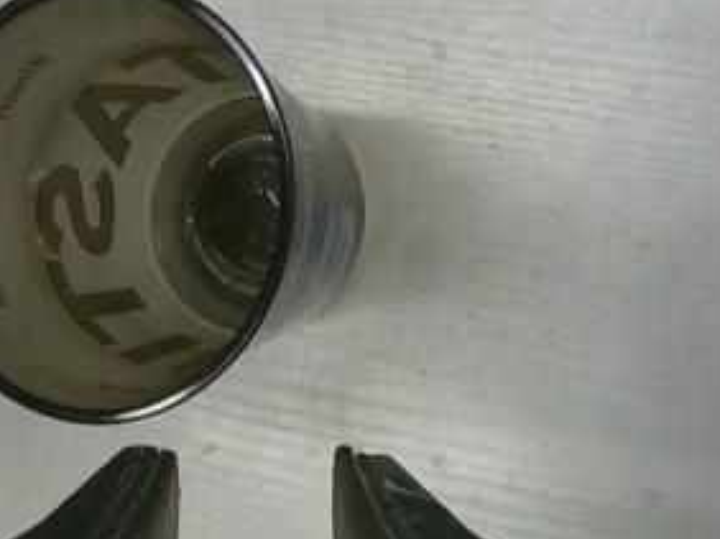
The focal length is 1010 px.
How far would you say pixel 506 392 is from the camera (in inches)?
10.37

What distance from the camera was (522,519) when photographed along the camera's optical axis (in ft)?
0.861

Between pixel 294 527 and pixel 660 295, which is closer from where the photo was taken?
pixel 660 295

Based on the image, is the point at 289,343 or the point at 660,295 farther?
the point at 289,343

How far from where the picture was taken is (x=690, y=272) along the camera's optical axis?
25.0 centimetres

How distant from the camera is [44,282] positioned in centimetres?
23.4

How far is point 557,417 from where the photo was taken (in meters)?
0.260

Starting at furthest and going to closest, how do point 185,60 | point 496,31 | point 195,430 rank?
point 195,430 > point 496,31 > point 185,60

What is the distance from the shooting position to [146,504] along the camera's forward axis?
119 mm

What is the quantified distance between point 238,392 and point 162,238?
1.92 inches

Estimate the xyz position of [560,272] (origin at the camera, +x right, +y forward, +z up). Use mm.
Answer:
(50, 259, -1)

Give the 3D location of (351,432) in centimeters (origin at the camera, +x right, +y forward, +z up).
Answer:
(-0.3, 27.6, -4.5)

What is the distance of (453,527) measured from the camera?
108mm

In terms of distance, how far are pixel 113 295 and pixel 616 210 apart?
0.127 meters

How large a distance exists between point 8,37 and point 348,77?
0.100 m

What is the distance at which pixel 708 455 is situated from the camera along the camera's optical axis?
0.249 metres

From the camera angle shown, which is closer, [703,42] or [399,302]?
[703,42]

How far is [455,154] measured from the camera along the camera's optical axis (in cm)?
26.7

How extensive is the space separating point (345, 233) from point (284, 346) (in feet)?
0.179

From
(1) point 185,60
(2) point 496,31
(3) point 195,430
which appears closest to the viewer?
(1) point 185,60

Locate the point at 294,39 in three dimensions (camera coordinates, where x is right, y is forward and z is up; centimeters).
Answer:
(-1.8, 27.9, 6.3)

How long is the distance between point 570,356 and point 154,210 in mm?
118

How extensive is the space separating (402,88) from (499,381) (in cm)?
8.1
